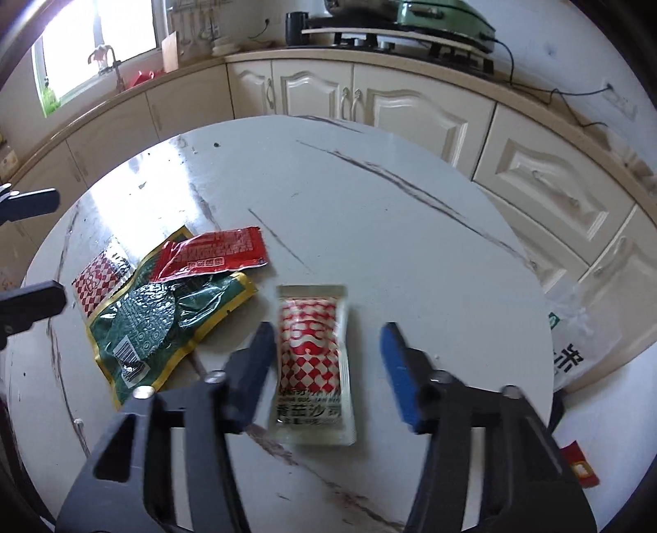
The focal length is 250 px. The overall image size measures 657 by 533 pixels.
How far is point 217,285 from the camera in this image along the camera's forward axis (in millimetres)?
139

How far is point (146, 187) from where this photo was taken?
234 millimetres

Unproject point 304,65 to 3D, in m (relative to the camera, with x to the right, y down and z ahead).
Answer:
(-0.069, -0.674, 0.664)

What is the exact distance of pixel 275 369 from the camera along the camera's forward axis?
114 millimetres

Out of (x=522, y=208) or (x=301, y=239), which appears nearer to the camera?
(x=301, y=239)

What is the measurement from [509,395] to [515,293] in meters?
0.112

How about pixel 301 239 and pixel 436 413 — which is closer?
pixel 436 413

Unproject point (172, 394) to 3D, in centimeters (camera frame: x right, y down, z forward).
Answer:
(-5.1, 4.3, 6.6)

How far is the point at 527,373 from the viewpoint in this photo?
0.348 feet

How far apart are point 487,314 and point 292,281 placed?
12.5 centimetres

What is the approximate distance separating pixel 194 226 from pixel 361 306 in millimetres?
145

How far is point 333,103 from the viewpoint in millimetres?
708

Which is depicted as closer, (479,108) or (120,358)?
(120,358)

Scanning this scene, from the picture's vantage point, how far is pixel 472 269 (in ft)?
0.513

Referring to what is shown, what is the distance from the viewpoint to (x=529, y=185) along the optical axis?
431mm

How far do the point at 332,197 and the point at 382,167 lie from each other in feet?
0.241

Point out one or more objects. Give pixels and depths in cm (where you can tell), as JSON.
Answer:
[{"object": "white plastic bag", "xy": [575, 340]}, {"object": "green bag", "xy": [164, 323], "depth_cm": 12.1}, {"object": "long checkered sauce packet", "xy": [313, 361], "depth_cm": 11.1}]

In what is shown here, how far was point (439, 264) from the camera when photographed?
0.160 m
